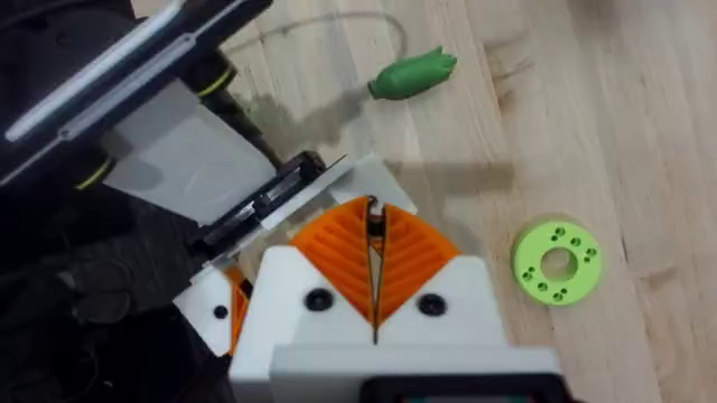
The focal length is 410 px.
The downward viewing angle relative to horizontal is 82°.
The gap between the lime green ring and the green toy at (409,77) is 7 inches.
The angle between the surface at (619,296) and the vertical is 90°.
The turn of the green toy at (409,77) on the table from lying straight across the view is 25°.
